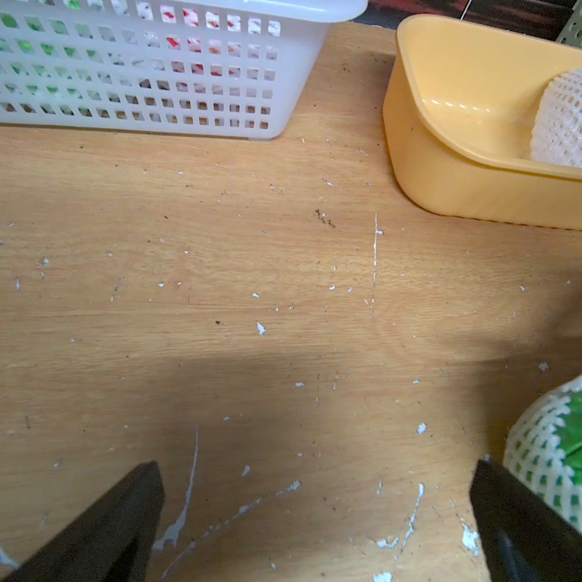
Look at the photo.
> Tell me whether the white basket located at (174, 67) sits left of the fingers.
Yes.
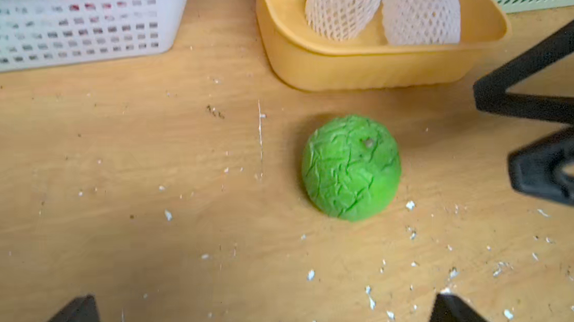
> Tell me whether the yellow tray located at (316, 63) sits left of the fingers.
No.
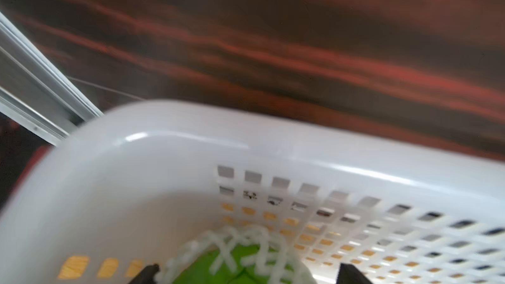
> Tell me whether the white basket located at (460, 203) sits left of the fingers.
No.
